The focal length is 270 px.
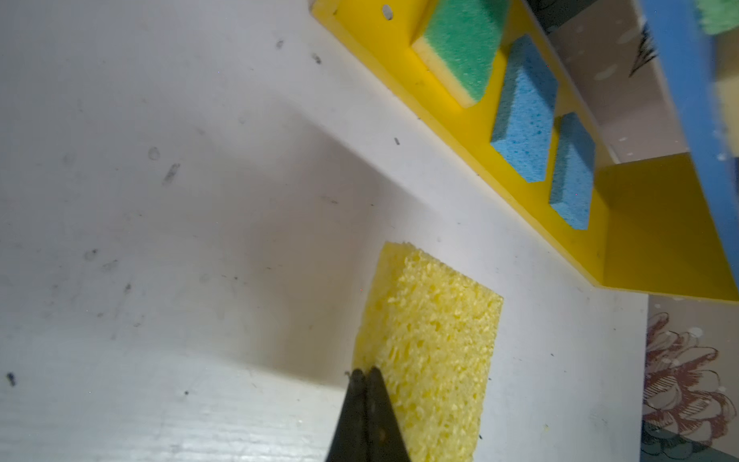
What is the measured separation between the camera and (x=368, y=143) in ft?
0.64

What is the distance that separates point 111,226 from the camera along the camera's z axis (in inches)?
4.56

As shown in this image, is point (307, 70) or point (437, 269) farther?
point (307, 70)

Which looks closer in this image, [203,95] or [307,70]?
[203,95]

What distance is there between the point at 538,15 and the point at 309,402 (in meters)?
0.52

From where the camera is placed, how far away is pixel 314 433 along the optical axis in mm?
167

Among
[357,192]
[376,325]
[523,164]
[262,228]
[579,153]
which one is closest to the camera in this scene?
[376,325]

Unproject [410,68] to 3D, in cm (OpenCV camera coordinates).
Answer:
(3.1, -11.5, 20.3)

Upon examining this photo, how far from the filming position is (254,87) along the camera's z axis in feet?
0.50

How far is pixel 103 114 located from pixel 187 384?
0.401 feet

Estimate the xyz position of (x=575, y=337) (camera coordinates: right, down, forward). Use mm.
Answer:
(284, 136, 380)

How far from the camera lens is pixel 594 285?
41.4cm

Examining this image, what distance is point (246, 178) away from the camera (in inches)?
5.81

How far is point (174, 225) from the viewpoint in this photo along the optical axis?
0.421 feet

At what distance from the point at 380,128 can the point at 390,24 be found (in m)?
0.07

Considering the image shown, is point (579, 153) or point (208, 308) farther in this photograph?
point (579, 153)

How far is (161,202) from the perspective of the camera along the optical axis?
12.6 cm

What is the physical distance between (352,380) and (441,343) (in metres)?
0.04

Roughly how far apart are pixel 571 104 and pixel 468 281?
0.40 meters

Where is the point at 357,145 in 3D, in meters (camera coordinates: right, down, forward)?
(-0.008, -0.057, 0.189)

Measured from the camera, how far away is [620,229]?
413 millimetres

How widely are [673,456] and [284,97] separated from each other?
0.88 metres

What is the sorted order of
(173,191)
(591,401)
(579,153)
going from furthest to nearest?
(591,401)
(579,153)
(173,191)
